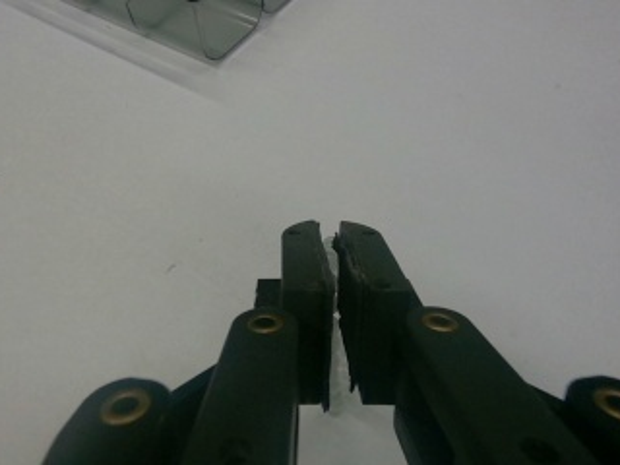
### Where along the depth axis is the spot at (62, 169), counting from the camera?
0.217 m.

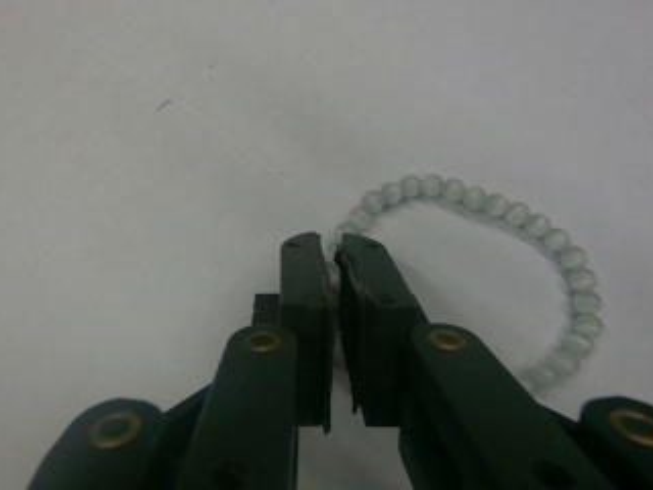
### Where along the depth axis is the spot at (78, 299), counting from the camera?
0.110 m.

